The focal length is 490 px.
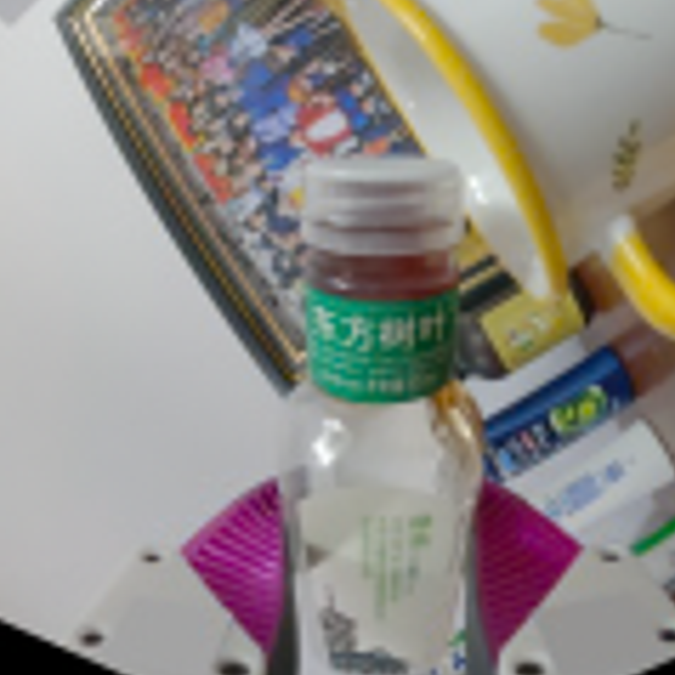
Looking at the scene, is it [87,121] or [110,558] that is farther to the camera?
[110,558]

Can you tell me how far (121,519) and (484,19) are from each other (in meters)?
0.887

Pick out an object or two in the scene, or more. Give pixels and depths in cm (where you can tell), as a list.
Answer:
- clear bottle [388, 450]
- yellow-patterned mug [598, 65]: 6.6 cm

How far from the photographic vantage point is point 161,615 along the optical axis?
0.078 meters

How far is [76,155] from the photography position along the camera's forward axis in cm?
58.2

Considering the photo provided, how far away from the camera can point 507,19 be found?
0.219ft

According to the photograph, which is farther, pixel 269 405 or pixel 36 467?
pixel 36 467

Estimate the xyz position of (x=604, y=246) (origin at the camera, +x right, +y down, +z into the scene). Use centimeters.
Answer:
(5.4, -1.7, 8.9)

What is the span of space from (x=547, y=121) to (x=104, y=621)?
11.8 cm

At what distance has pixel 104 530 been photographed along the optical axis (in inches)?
30.70

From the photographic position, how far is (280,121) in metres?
0.478

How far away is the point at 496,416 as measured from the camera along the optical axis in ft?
1.512

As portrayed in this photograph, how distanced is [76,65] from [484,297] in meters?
0.558

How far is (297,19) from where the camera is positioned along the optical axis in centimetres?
43.0

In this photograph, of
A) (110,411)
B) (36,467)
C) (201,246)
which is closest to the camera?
(201,246)

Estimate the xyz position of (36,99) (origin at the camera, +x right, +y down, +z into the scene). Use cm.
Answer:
(-45.2, -32.8, 56.1)

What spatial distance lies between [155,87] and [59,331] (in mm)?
386

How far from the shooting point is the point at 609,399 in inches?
16.54
